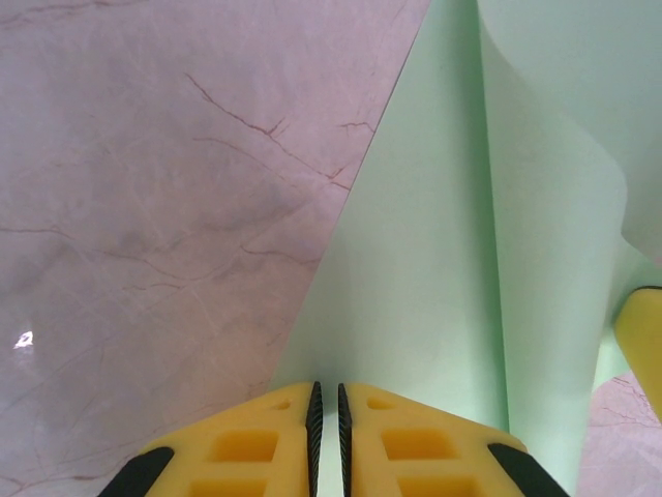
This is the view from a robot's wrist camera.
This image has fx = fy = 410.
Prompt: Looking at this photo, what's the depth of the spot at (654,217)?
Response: 116 millimetres

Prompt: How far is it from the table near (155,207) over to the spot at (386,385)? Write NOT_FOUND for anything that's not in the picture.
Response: 67 millimetres

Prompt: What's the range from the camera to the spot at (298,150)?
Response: 76 millimetres

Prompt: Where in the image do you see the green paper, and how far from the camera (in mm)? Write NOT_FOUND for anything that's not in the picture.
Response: (414,260), 91 millimetres

